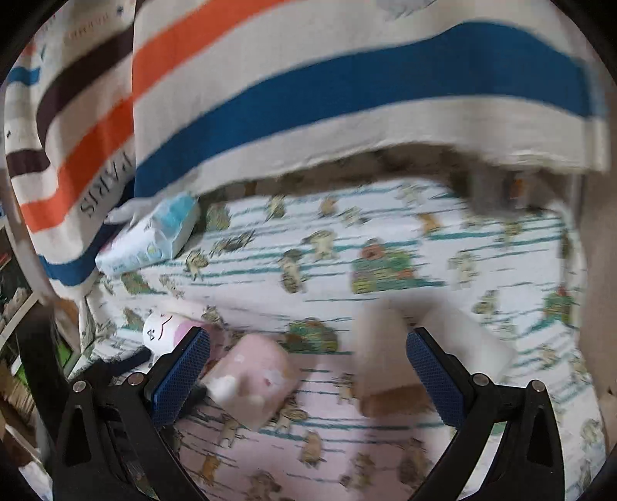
Distance of point 159,144 relative to point 254,332?
[A] 31.1 centimetres [B] 21.8 centimetres
-> [A]
Distance of point 306,173 relative to point 326,363?
[A] 28.5 centimetres [B] 97.6 centimetres [C] 15.4 centimetres [D] 52.7 centimetres
-> [A]
Distance of point 189,133 relative to point 352,446?
[A] 27.5 centimetres [B] 41.9 centimetres [C] 18.0 centimetres
-> [B]
